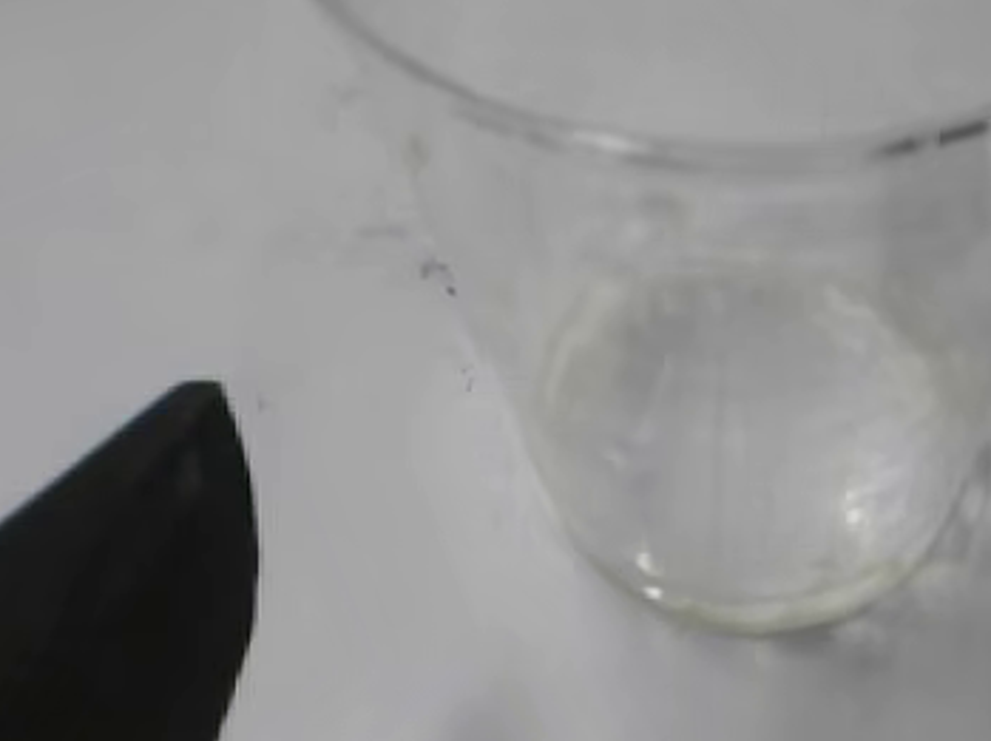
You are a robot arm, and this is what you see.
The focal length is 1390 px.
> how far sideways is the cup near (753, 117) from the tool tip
16 mm to the right
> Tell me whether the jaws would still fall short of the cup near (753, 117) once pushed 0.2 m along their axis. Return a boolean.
false
